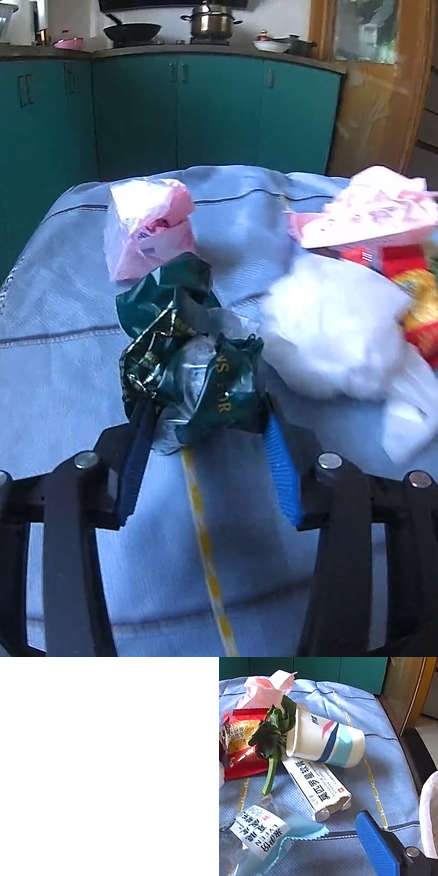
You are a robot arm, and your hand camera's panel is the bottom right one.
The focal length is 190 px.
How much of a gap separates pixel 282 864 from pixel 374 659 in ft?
5.735

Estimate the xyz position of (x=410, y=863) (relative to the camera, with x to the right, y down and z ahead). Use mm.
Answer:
(35, 38, 64)

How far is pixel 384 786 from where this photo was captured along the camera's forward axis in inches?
9.58

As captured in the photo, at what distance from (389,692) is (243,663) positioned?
1.298m

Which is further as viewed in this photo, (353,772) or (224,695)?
(224,695)

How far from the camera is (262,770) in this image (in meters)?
0.215

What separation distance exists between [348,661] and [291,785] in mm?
1614

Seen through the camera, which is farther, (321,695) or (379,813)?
(321,695)

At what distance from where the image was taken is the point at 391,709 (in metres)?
1.484

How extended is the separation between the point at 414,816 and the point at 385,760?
0.100 meters

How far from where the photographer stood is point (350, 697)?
17.05 inches

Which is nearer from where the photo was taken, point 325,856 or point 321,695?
point 325,856

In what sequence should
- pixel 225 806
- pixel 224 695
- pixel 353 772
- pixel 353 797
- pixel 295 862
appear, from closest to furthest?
pixel 295 862, pixel 225 806, pixel 353 797, pixel 353 772, pixel 224 695

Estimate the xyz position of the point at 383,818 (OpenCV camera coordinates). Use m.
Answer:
(0.064, 0.059, 0.206)

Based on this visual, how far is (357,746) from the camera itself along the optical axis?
0.218m

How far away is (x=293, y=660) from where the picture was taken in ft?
4.878

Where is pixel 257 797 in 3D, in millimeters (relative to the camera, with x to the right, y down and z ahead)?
(-77, 35, 196)

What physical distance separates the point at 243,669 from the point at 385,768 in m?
1.622

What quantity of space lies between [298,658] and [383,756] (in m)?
1.549

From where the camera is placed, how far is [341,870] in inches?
6.13

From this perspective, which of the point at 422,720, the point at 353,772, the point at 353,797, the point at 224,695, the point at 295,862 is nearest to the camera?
the point at 295,862

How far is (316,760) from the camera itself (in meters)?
0.203

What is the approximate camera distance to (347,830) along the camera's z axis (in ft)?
0.616
